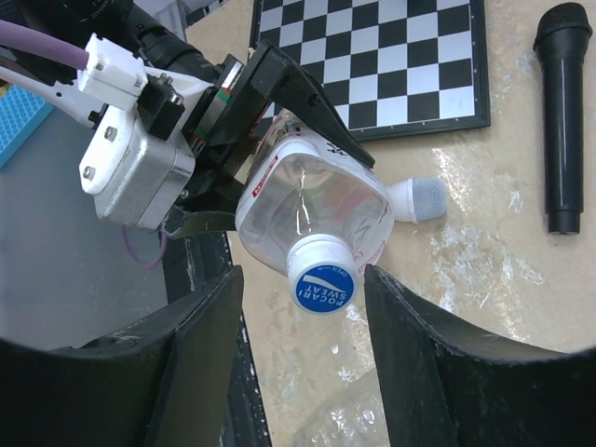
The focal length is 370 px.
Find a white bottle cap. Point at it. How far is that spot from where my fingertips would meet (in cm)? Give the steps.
Where the fingertips would meet: at (301, 273), depth ~ 14.9 cm
White bottle cap: at (321, 265), depth ~ 15.1 cm
Forward = object depth - fingertip depth = 15.1 - 14.9 = 0.2 cm
Right of the fingertips ~ 0.8 cm
Down from the fingertips ~ -0.3 cm
Total distance = sqrt(forward**2 + right**2 + down**2) = sqrt(0.2**2 + 0.8**2 + (-0.3)**2) = 0.9 cm
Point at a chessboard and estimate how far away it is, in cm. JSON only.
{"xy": [400, 65], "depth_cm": 43.9}
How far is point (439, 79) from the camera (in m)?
0.42
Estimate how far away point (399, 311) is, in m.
0.09
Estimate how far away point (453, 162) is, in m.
0.41
